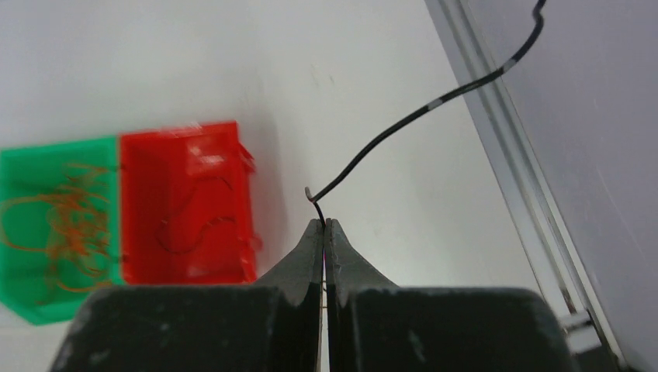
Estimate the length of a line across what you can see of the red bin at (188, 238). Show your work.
Physical size: about 12.1 cm
Edge pixels: (121, 205), (250, 202)
Apparent size = sqrt((250 - 121)^2 + (205 - 202)^2) = 129 px
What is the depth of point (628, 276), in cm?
36.8
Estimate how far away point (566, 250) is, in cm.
40.2
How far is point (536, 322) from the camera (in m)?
0.03
